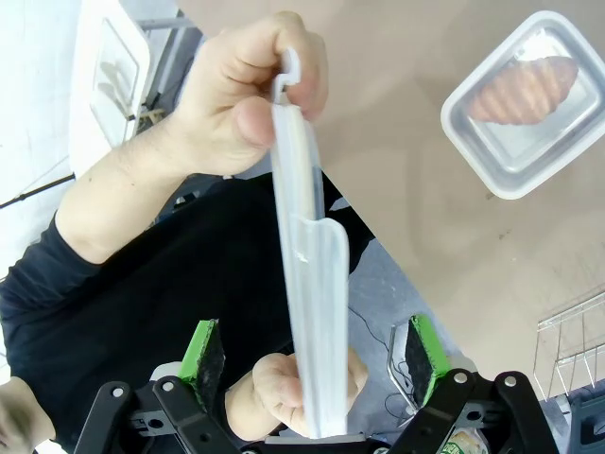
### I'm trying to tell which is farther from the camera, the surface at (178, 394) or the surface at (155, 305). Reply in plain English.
I think the surface at (155, 305).

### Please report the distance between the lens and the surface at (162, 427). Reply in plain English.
I'd estimate 8.9 cm.

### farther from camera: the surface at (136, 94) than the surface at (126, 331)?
yes

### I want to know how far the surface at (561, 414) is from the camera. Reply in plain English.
Around 127.7 cm.

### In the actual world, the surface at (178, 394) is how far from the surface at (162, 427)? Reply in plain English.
1.7 cm or so.

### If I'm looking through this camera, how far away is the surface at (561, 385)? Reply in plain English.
Roughly 40.3 cm from the viewpoint.

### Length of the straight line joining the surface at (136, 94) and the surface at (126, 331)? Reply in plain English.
Just about 64.6 cm.

